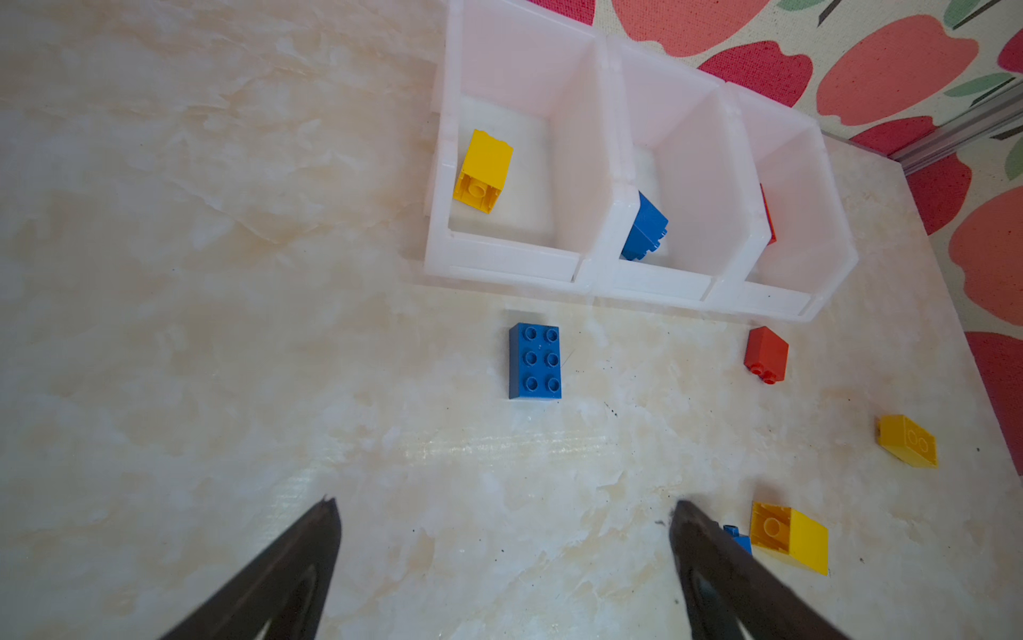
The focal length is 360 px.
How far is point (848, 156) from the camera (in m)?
0.52
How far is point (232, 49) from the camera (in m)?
0.25
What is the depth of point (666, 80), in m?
0.30
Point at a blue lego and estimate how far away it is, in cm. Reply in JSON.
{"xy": [534, 341], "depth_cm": 25.0}
